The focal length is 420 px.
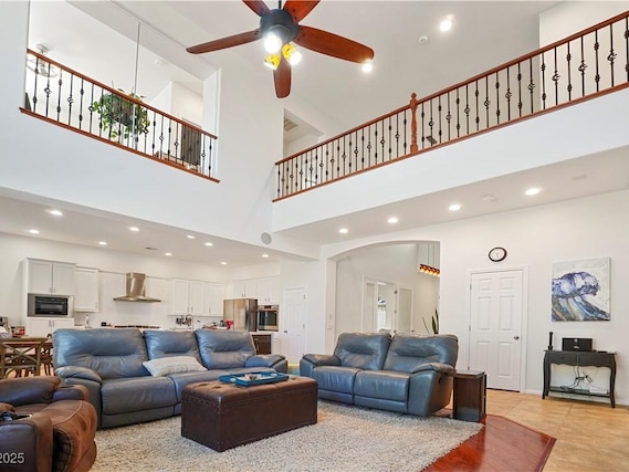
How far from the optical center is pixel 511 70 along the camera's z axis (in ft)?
25.1

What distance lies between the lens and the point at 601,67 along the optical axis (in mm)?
5653

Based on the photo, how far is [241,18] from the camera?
6.76 meters

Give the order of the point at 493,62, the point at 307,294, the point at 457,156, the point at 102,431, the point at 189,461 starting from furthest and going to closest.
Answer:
1. the point at 307,294
2. the point at 493,62
3. the point at 457,156
4. the point at 102,431
5. the point at 189,461

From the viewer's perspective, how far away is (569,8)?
599 cm

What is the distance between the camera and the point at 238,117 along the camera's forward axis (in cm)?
763

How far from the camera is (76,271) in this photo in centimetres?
922

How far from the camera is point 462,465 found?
3212mm

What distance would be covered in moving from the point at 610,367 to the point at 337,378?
3.44 m

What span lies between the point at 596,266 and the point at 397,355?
301 cm

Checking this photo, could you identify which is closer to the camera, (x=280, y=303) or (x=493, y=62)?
(x=493, y=62)

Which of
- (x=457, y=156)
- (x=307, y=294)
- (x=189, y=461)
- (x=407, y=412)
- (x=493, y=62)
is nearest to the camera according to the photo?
(x=189, y=461)

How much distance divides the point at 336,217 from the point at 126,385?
13.4 ft

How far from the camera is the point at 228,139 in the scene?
7.37 meters

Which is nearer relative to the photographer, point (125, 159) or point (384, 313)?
point (125, 159)

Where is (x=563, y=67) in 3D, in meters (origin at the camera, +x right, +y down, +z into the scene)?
(3.44, -2.32, 5.85)

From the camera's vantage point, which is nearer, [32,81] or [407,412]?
[407,412]

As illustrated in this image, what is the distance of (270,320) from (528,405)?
6.15 metres

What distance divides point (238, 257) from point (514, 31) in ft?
23.1

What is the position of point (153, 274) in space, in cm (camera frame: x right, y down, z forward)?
(-399, 96, 1051)

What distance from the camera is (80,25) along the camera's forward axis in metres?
6.85

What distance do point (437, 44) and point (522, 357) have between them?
5.20 metres

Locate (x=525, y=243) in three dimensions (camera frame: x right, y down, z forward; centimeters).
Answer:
(323, 12, 646)
